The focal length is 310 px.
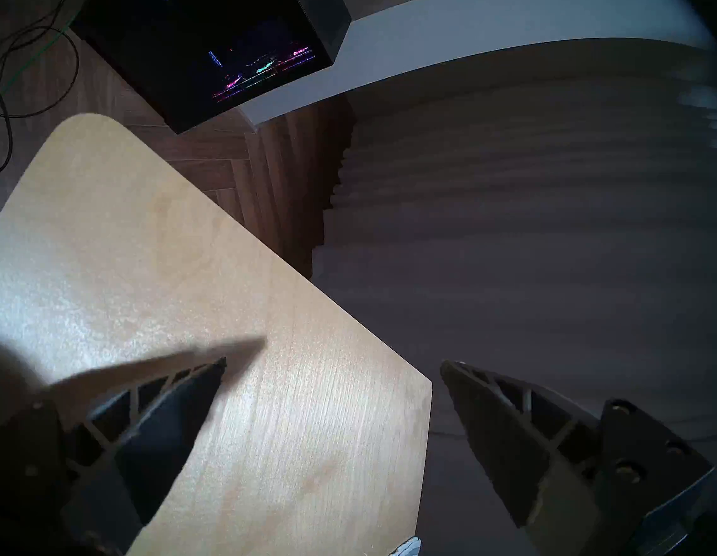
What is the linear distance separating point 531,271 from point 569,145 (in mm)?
667

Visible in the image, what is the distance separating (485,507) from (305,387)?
0.99 metres

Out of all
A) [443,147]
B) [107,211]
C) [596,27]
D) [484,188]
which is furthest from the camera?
[443,147]

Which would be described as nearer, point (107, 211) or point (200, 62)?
point (107, 211)

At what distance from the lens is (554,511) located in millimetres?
56

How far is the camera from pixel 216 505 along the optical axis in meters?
0.13

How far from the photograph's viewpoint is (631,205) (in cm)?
105.4

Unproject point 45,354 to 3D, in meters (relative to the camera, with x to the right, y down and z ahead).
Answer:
(-0.097, 0.024, 0.075)

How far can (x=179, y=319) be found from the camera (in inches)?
4.79

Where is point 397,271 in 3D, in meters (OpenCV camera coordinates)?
(0.171, -0.029, 1.329)

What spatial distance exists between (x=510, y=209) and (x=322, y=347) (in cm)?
126.7

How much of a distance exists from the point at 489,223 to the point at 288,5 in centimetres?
104.5

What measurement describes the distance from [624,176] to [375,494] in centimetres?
148.4

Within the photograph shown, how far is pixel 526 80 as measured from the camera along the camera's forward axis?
5.046ft

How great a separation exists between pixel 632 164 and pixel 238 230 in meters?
1.61

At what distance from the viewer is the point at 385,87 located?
1827mm

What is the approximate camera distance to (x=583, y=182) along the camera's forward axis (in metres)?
1.18

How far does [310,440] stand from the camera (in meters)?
0.20

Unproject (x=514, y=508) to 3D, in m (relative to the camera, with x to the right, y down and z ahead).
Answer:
(0.040, 0.058, 0.069)

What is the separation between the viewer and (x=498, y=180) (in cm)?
134.7

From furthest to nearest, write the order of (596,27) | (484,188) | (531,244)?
1. (484,188)
2. (531,244)
3. (596,27)

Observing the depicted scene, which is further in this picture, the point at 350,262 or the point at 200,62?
the point at 350,262

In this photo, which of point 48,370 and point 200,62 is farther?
point 200,62
